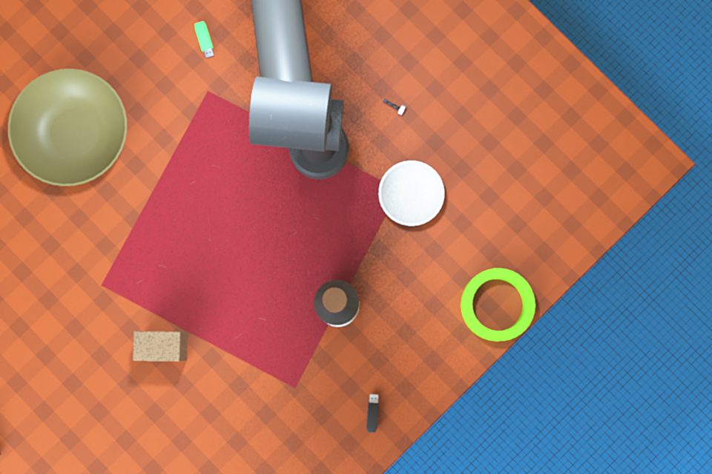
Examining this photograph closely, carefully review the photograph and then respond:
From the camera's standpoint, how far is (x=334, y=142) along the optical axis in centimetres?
134.7

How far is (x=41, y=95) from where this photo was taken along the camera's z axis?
1.556 meters

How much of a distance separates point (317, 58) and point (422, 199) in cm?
26.2

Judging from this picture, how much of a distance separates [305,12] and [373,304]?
44.6cm

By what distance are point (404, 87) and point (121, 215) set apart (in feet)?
1.500

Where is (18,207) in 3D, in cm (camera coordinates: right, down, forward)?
(-49.5, -4.4, 156.1)

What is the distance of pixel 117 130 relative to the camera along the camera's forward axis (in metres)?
1.552

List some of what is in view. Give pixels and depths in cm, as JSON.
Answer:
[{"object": "bowl", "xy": [67, 127], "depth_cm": 156.9}, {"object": "USB stick", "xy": [204, 39], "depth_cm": 157.6}]

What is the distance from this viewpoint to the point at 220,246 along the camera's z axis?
5.095 feet

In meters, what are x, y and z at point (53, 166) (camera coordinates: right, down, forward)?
(-0.442, -0.103, 1.554)

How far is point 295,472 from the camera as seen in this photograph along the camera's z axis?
1.521 meters

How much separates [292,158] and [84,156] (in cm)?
31.0

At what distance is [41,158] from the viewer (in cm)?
155.5

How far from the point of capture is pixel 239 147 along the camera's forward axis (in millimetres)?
1567

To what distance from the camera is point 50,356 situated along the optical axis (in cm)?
153.9
